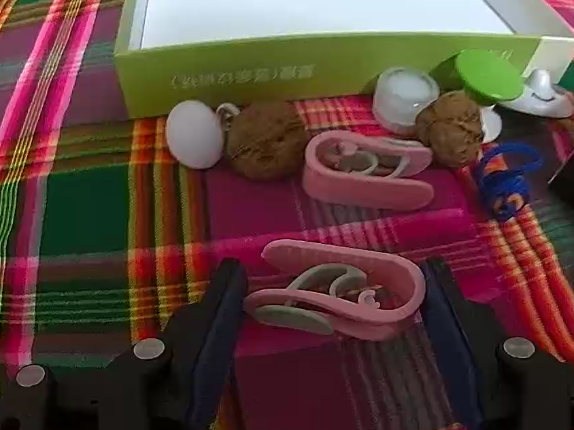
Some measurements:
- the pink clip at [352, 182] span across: 2.6 cm.
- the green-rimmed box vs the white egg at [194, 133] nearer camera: The white egg.
